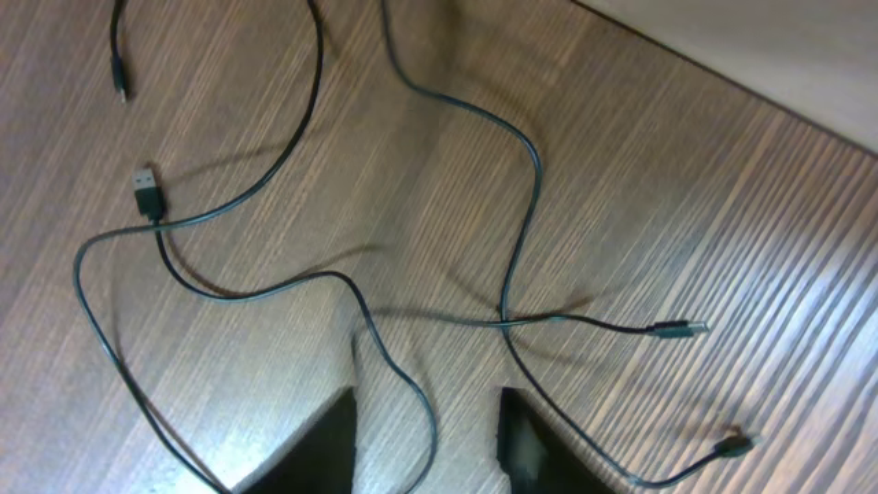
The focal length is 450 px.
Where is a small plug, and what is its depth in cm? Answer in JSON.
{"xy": [147, 191], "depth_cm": 28.6}
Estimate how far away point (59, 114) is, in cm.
29.5
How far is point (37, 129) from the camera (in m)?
0.30
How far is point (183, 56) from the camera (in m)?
0.28
